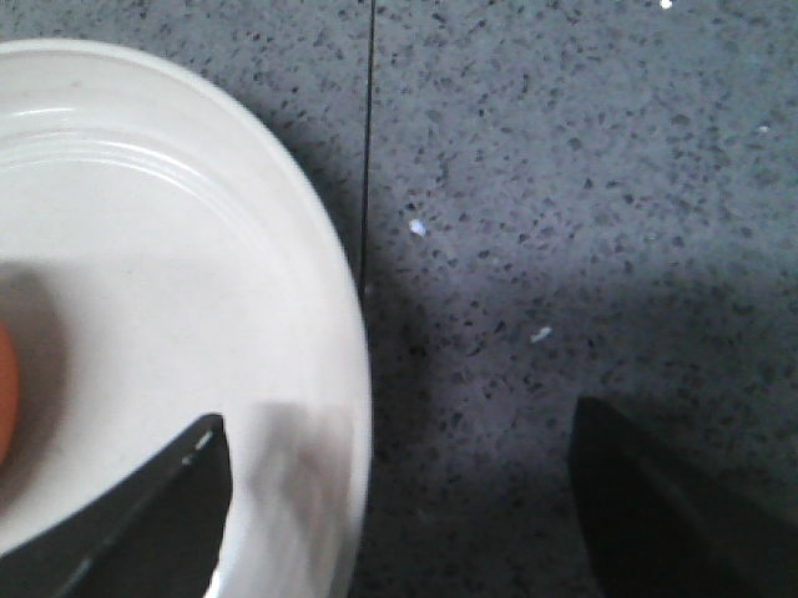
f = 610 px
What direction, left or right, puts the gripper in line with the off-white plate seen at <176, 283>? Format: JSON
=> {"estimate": "left"}
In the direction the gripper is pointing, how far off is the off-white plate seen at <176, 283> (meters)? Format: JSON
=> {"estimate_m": 0.04}
